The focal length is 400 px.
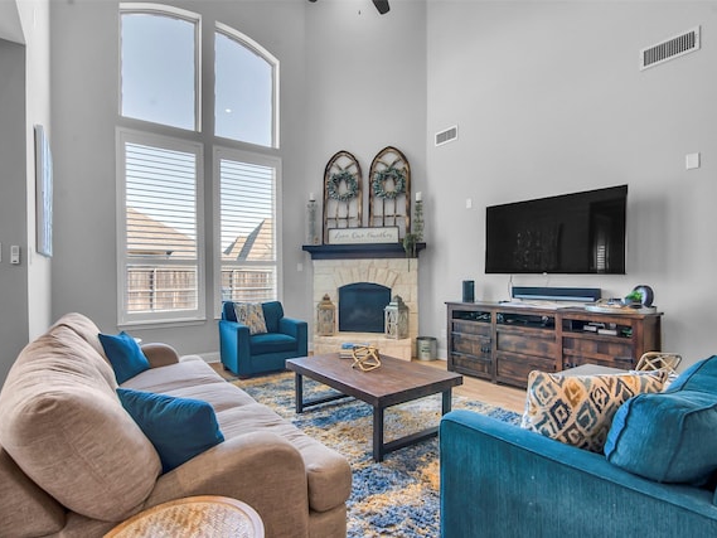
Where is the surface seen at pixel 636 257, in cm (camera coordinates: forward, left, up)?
(356, -240, 10)

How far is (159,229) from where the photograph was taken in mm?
4643

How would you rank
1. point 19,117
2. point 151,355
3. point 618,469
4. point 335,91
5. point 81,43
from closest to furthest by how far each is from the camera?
point 618,469
point 19,117
point 151,355
point 81,43
point 335,91

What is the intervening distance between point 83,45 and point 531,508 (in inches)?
213

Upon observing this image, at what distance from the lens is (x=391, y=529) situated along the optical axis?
1.74 meters

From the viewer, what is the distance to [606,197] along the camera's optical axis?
3592 mm

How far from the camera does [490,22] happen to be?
4683 mm

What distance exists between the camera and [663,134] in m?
3.42

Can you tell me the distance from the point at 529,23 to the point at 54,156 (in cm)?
511

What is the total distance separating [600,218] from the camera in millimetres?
3642

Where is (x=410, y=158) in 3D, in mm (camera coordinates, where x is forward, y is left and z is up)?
(5417, -688, 1485)

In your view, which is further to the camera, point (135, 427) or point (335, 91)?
point (335, 91)

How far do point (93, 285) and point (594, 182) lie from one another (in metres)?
5.14

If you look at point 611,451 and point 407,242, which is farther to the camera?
point 407,242

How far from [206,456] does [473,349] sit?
353 centimetres

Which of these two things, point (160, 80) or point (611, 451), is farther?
point (160, 80)

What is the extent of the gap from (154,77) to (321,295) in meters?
3.38

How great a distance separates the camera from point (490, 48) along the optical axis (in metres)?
4.69

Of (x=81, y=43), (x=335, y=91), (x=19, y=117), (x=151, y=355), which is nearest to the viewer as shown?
(x=19, y=117)

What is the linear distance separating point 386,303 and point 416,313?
46 cm

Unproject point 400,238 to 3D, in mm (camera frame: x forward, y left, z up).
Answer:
(5373, -549, 401)

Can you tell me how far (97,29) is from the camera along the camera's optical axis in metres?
4.22

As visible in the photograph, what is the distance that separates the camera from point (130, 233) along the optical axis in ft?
14.7
